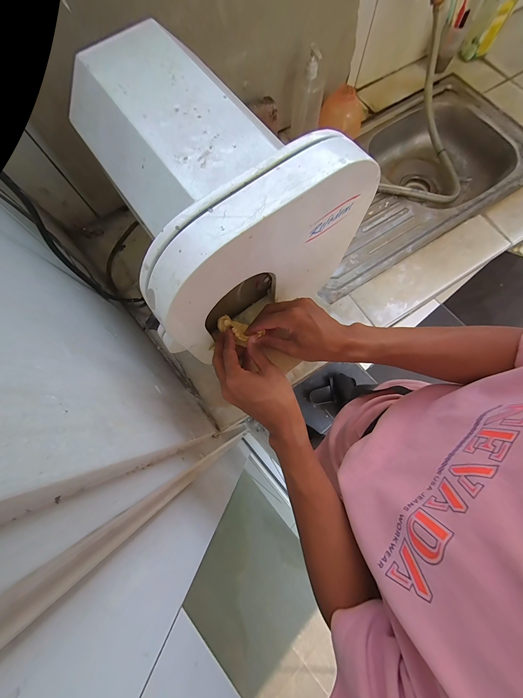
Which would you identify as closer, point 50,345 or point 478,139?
point 50,345

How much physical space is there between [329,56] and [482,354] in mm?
755

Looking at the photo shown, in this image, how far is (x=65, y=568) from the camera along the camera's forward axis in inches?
5.86

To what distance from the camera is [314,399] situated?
1.32 meters

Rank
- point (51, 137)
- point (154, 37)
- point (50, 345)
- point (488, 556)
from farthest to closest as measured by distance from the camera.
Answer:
point (51, 137), point (154, 37), point (50, 345), point (488, 556)

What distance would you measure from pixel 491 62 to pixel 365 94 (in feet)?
1.31

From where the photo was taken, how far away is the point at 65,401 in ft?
0.55

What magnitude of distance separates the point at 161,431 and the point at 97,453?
0.11 m

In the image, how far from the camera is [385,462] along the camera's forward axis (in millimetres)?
324

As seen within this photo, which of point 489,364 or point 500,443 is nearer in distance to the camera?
point 500,443

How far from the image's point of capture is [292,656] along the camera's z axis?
1119 mm

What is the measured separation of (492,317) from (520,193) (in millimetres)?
1250

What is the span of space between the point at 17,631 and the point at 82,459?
71mm

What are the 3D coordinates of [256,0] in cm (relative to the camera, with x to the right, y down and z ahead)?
(-0.9, -63.1, 46.9)

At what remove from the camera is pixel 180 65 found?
29.8cm

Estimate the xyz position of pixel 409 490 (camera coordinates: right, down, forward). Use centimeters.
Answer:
(14.5, 13.8, 25.3)

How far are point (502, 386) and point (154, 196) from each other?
1.413 ft

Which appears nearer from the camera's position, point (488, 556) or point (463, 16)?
point (488, 556)

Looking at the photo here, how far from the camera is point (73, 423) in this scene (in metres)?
0.16

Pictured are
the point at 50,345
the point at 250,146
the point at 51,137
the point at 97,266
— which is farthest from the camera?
the point at 97,266

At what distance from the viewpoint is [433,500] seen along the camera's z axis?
0.736ft

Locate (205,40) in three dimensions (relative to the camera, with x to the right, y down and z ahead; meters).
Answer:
(-0.103, -0.567, 0.477)

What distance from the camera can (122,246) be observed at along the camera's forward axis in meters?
0.64
